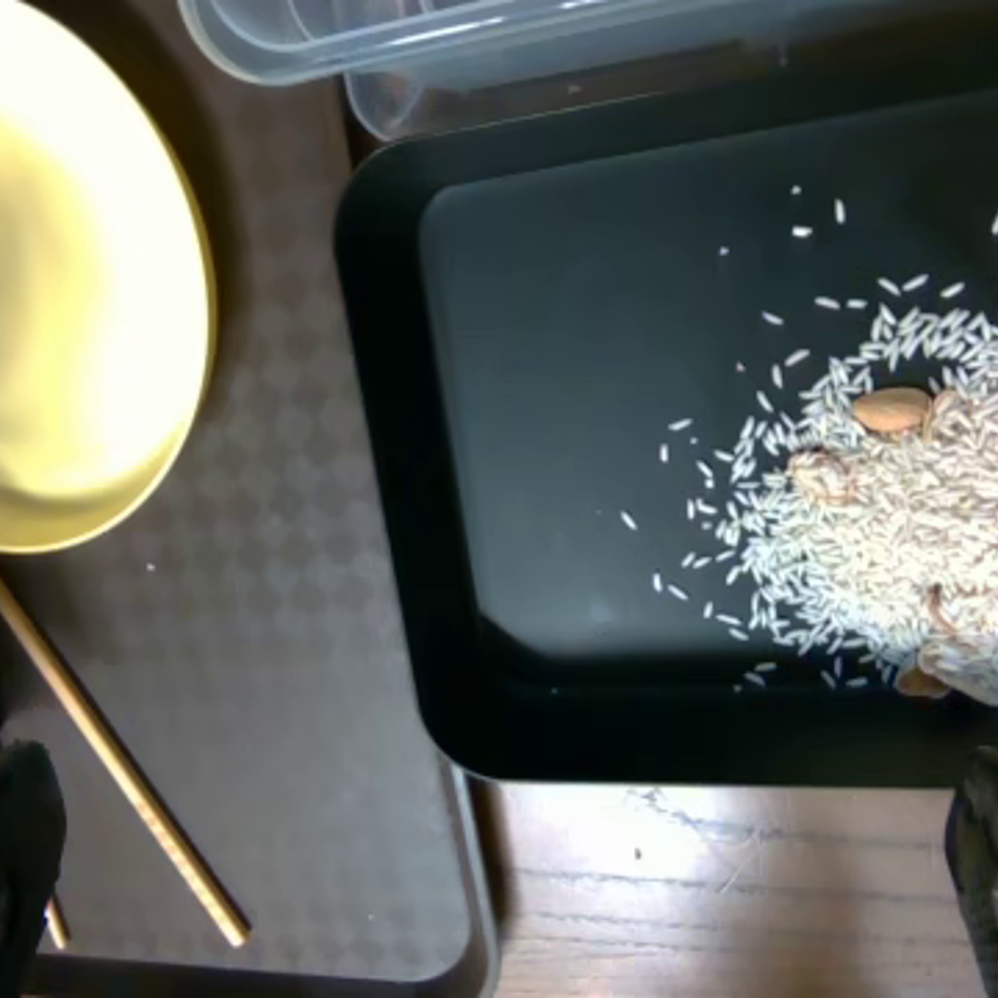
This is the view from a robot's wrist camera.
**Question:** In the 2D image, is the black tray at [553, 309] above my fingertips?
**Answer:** Yes.

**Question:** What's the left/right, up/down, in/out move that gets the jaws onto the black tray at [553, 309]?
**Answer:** 16 millimetres right, then 10 millimetres up, then 198 millimetres forward.

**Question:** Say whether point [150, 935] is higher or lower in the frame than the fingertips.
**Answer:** Lower.

